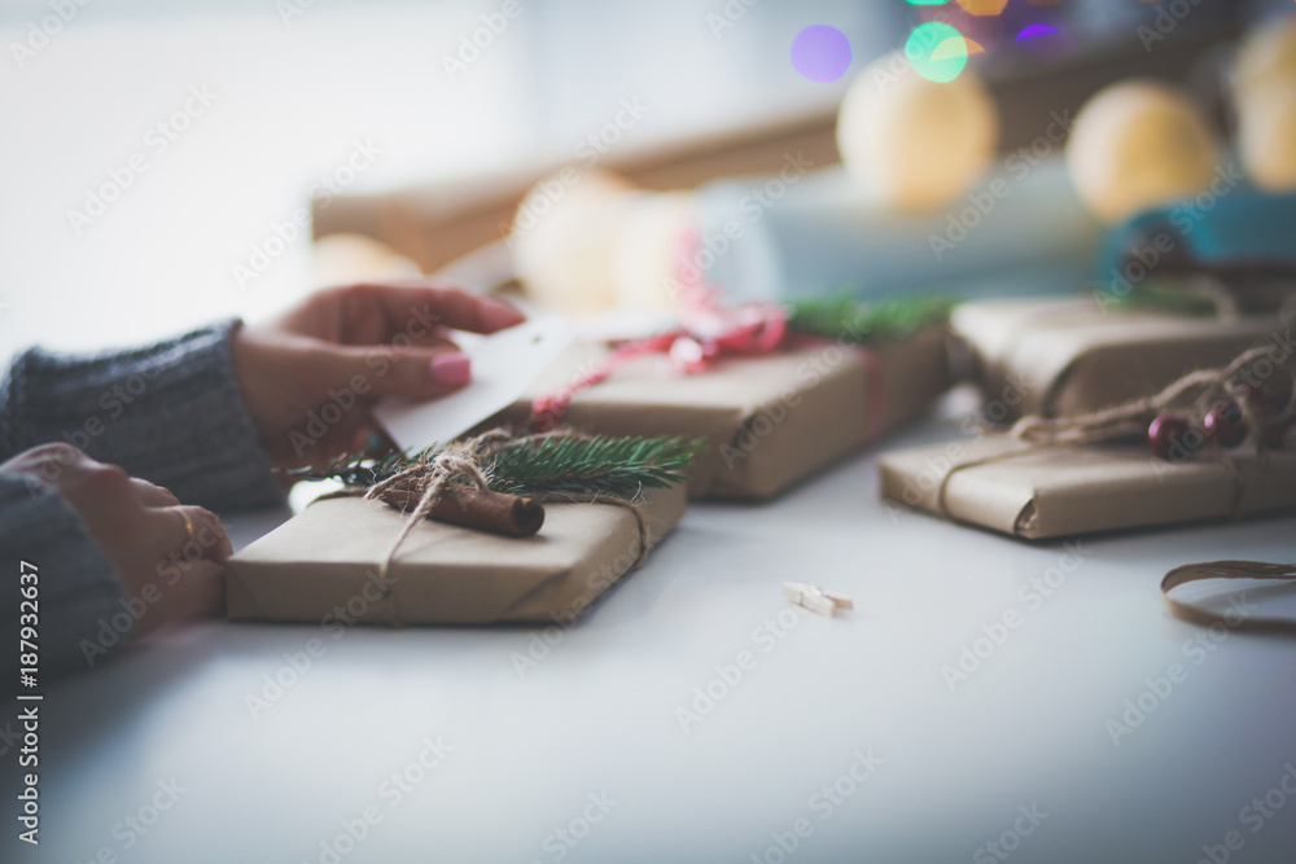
1. How far is the green pine sprig at column 544, row 466 from where the picture was taken, in inches? Round it.
22 inches
2. The spot at pixel column 735, row 741 vs the blue wrapped object at column 894, row 244, which is nearer the lens?
The spot at pixel column 735, row 741
3. Depth ordering question: the spot at pixel column 881, row 663 in front of the white gift tag at column 485, row 387 relative to the camera? Return a boolean.
True
4. Tell me the distance from the camera to the spot at pixel column 275, row 359. I need it in inches. Round it.
25 inches
